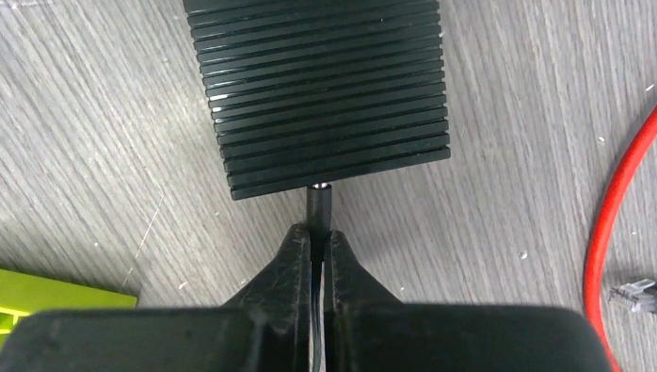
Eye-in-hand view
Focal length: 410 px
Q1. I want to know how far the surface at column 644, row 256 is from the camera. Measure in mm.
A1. 177 millimeters.

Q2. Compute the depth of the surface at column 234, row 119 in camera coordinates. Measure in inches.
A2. 4.3 inches.

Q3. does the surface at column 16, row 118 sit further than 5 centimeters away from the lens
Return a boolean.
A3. True

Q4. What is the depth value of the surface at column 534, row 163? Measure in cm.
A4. 15.5 centimeters.

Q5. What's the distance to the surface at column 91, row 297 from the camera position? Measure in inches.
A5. 5.4 inches.

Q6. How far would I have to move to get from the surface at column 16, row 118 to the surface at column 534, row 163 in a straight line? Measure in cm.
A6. 17.8 centimeters.

